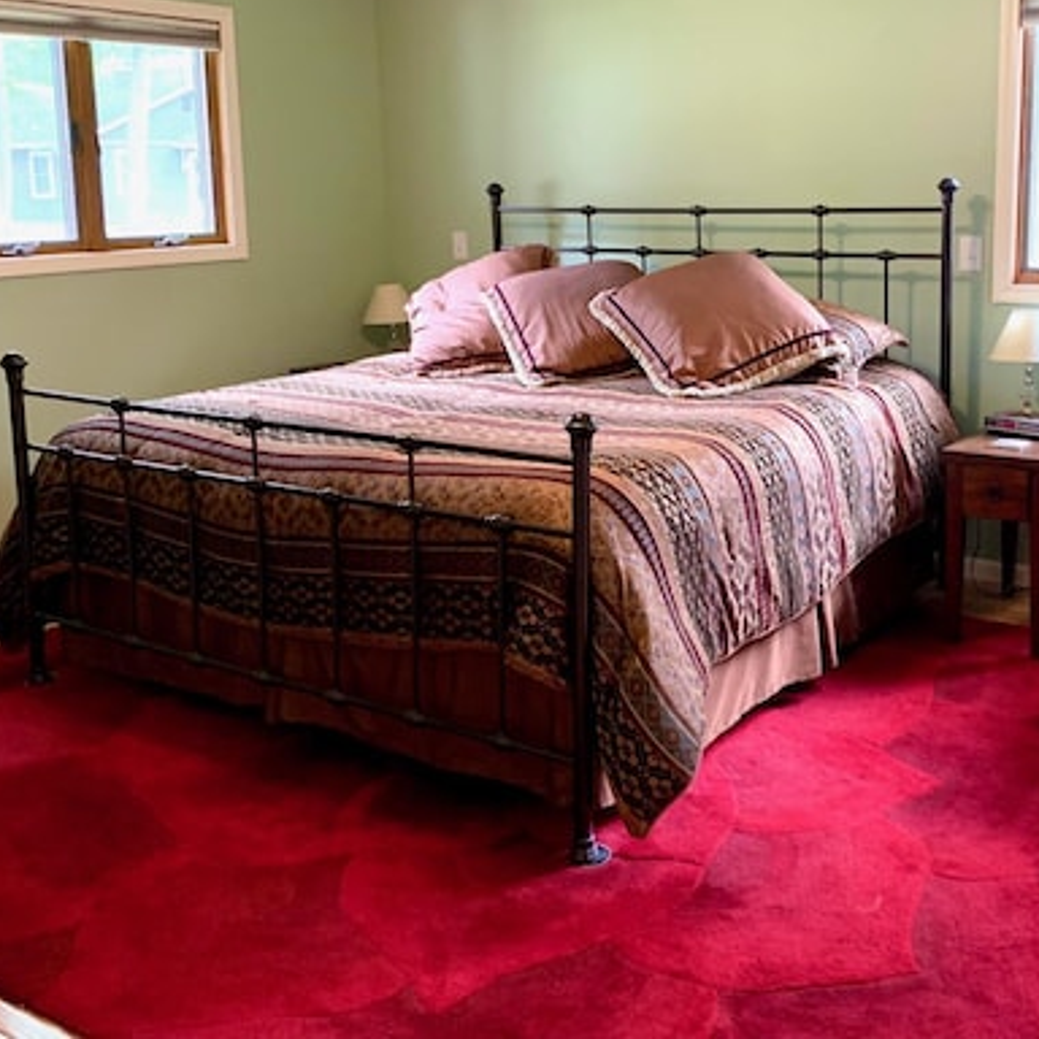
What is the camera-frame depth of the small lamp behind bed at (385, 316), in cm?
531.6
